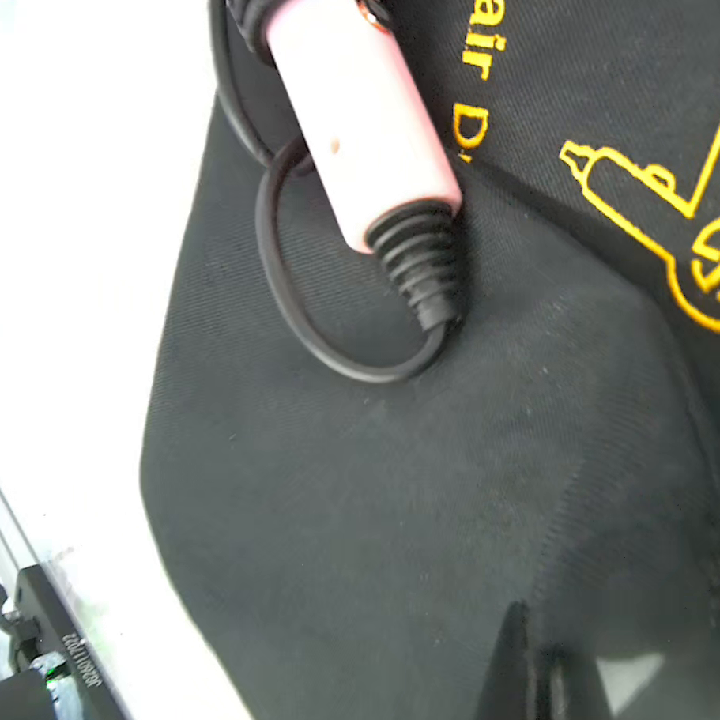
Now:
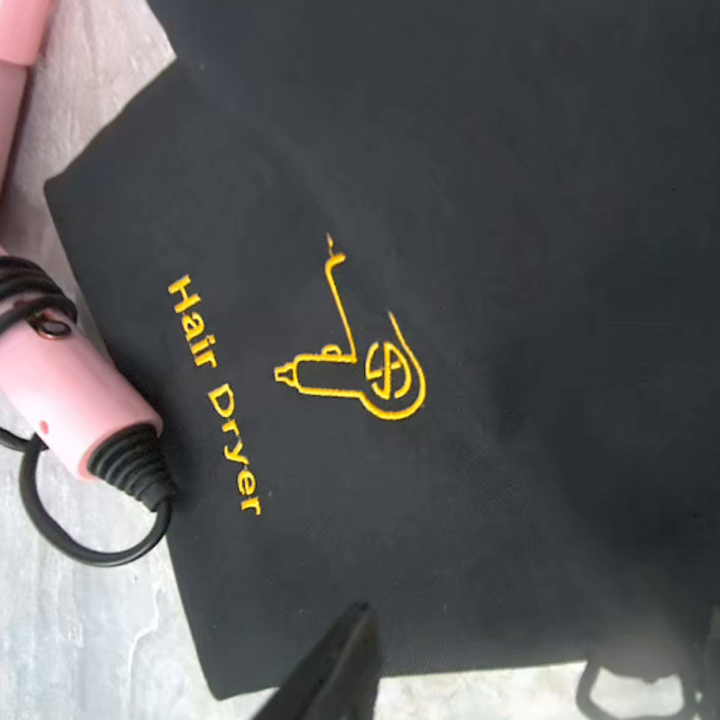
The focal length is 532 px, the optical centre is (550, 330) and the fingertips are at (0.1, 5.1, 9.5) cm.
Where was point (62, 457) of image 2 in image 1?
[337, 202]
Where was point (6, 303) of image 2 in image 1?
out of view
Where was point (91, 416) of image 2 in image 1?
[393, 163]
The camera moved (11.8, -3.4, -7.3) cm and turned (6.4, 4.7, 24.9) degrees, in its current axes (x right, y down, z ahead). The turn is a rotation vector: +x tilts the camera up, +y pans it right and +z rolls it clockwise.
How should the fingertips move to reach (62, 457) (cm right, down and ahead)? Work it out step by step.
Match in image 1: (337, 202)
Lens distortion: small
Without the rotation = (337, 202) rotated by (-6.4, -4.7, -24.9) degrees = (265, 371)
Disparity in x = 265 - 62 = 203 px
Pixels from centre = 265 - 550 = -285 px
Depth = (focal length * move right - pixels from centre * move ahead) / disparity = (532 * 11.8 - (-285) * (-7.3)) / 203 = (6277.6 - 2080.5) / 203 = 4197.1 / 203 = 20.7 cm
Right of the camera: about -19.0 cm
Down from the camera: about 4.6 cm
Offset = (right, down, depth) - fingertips = (-19.0, 4.6, 20.7) - (0.1, 5.1, 9.5) = (-19.1, -0.5, 11.2) cm
Is that point where the fingertips would close? no
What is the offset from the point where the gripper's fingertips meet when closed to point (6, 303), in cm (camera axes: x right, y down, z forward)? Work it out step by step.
Match in image 1: out of view, so can't triangulate
Estimated depth: about 22.2 cm
Right of the camera = (x - centre x) * depth / focal length = (6 - 550) * 22.2 / 532 = -22.7 cm
Down from the camera = (y - centre y) * depth / focal length = (303 - 330) * 22.2 / 532 = -1.1 cm
Offset = (right, down, depth) - fingertips = (-22.7, -1.1, 22.2) - (0.1, 5.1, 9.5) = (-22.8, -6.2, 12.7) cm
Is that point where the fingertips would close? no
